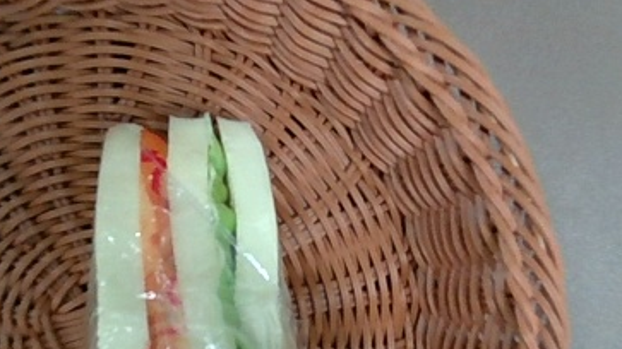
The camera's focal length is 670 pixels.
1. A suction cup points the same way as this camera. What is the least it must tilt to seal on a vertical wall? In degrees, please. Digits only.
85
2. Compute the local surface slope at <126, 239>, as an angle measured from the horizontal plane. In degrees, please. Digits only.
41
